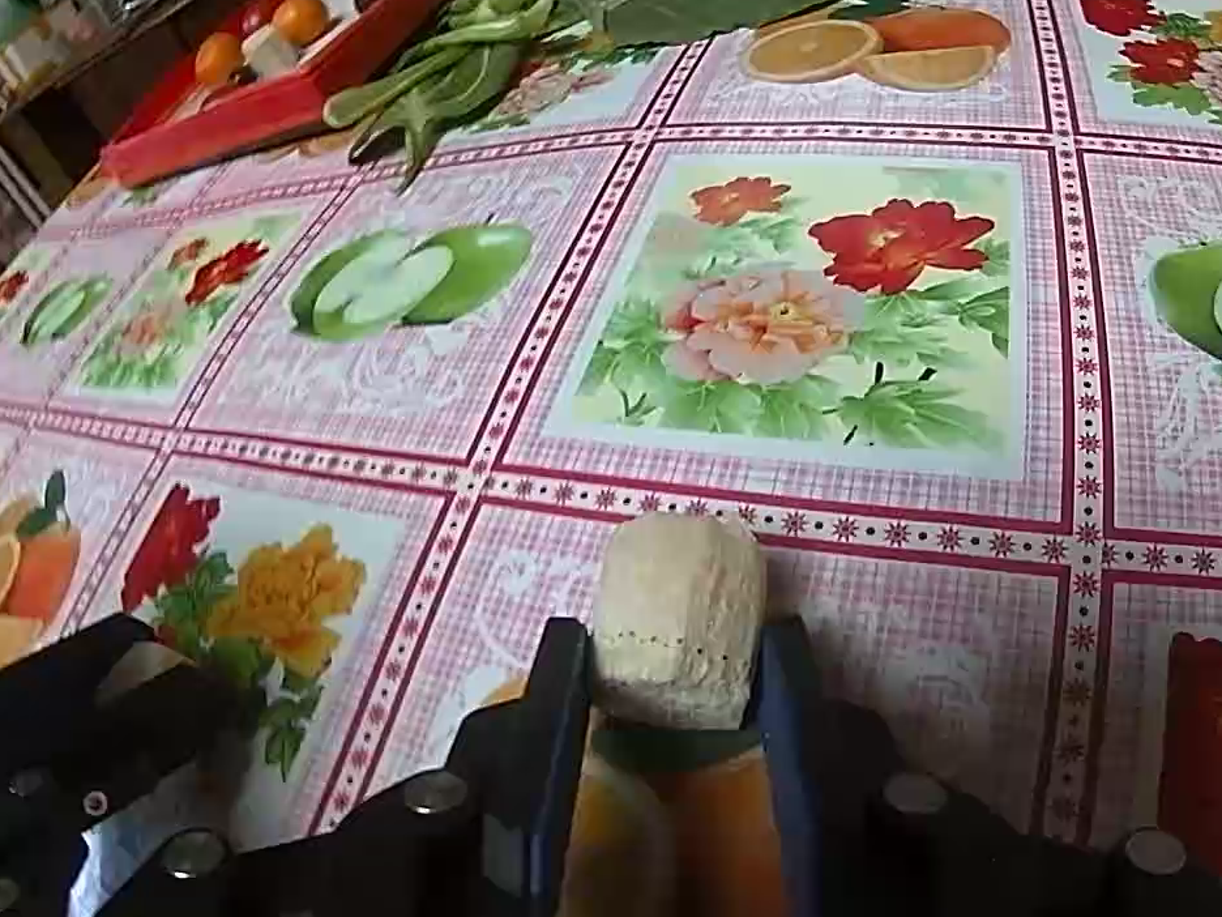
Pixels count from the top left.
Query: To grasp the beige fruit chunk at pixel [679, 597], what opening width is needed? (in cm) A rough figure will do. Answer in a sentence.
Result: To grasp the beige fruit chunk at pixel [679, 597], the gripper must open about 2 cm.
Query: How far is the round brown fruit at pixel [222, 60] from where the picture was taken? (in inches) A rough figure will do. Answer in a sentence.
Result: In this image, the depth of the round brown fruit at pixel [222, 60] is roughly 15 in.
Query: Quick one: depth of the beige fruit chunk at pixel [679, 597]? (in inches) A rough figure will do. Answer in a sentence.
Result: The beige fruit chunk at pixel [679, 597] appears at a camera distance of 4 in.
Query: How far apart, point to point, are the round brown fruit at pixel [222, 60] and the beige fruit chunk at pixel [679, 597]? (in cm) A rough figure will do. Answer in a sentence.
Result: A straight line from the round brown fruit at pixel [222, 60] to the beige fruit chunk at pixel [679, 597] would be 46 cm long.
